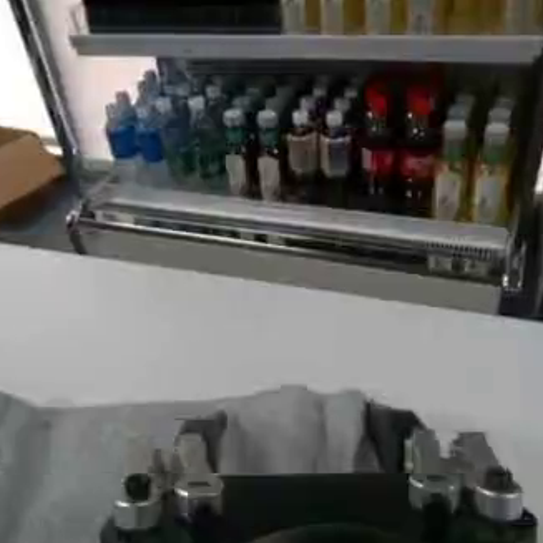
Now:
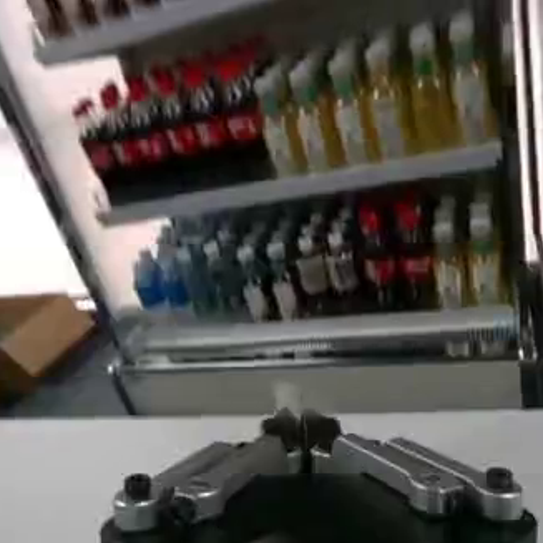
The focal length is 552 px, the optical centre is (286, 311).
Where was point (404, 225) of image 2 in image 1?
[413, 116]
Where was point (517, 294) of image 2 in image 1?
[517, 217]
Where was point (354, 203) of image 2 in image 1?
[363, 81]
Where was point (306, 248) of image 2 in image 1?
[300, 122]
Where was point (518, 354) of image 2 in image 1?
[502, 280]
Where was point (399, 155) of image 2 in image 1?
[426, 29]
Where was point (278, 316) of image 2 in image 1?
[258, 193]
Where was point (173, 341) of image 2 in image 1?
[140, 200]
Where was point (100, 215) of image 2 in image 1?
[76, 37]
